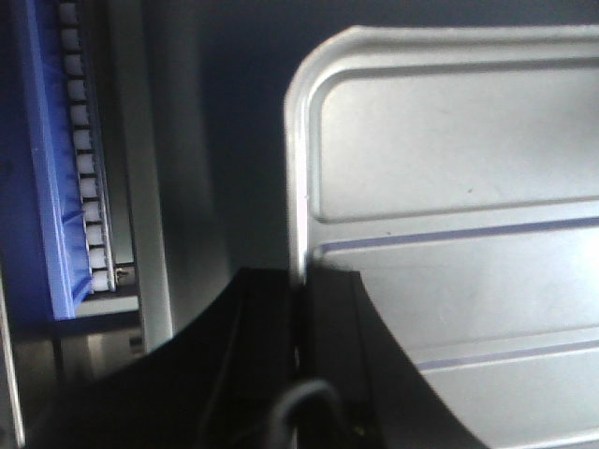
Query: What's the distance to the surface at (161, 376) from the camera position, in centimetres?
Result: About 7.0 centimetres from the camera.
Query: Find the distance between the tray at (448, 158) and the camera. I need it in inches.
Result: It's roughly 5.1 inches from the lens.
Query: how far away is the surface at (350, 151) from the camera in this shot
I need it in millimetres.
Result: Close to 123 millimetres.
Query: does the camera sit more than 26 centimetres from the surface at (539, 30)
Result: no
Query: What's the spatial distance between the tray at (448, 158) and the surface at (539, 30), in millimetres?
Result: Close to 39 millimetres.
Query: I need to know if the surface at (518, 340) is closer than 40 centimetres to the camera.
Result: yes
